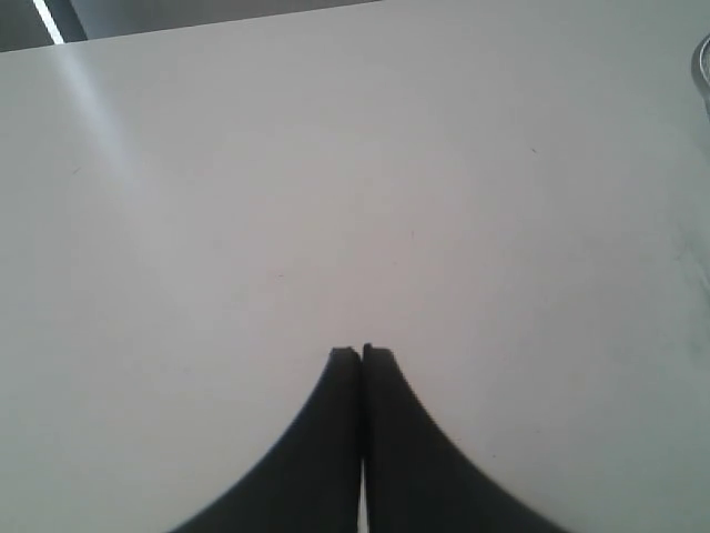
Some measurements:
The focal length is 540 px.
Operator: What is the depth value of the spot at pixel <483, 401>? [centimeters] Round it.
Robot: 25
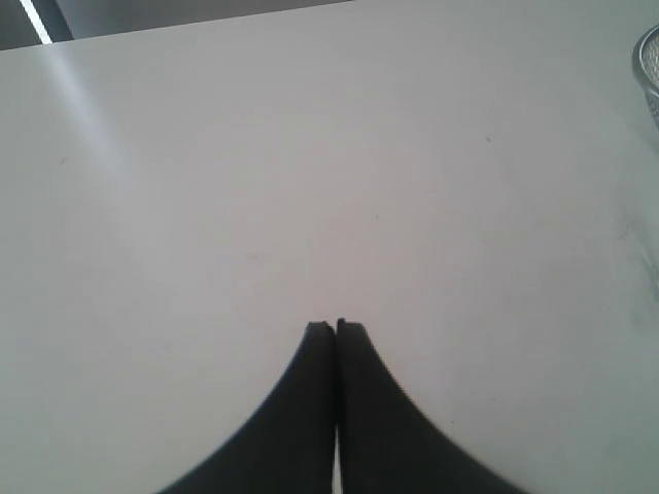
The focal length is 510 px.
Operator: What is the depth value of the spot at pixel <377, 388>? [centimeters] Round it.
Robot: 9
